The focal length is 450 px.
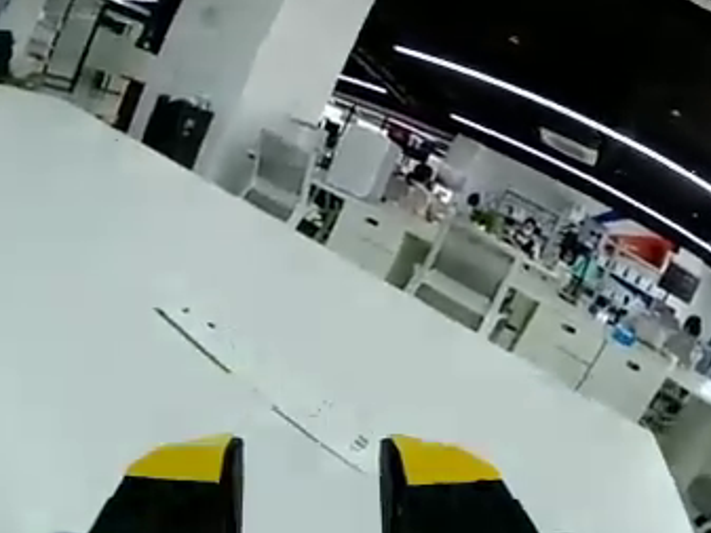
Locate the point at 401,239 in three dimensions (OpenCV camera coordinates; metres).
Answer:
(0.250, -0.146, 2.383)

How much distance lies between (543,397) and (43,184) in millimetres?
937

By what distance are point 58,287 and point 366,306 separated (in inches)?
20.15

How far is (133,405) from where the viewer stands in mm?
296

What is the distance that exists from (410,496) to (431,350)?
2.085ft

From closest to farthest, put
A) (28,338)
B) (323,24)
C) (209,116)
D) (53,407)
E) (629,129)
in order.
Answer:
(53,407), (28,338), (209,116), (323,24), (629,129)

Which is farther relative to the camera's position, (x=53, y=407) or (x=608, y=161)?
(x=608, y=161)

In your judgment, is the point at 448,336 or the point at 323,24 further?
the point at 323,24

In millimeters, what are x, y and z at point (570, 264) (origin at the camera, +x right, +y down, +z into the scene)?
(2474, -5, 4699)

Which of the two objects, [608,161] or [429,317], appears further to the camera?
[608,161]

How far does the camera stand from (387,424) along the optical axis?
0.439 metres

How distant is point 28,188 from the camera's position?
556 millimetres

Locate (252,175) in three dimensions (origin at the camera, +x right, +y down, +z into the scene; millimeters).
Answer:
(-672, -595, 2826)

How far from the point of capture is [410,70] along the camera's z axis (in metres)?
4.845

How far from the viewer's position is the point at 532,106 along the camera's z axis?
450.4cm

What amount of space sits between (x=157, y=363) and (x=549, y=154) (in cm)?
527.8

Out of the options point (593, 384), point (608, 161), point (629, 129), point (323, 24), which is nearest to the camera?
point (593, 384)

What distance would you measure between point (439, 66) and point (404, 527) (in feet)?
17.187

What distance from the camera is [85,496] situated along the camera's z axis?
199mm

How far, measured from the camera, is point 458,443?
0.461m

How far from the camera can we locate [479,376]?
2.269 ft

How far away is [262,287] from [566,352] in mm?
1911

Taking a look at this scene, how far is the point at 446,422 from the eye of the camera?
0.495 meters
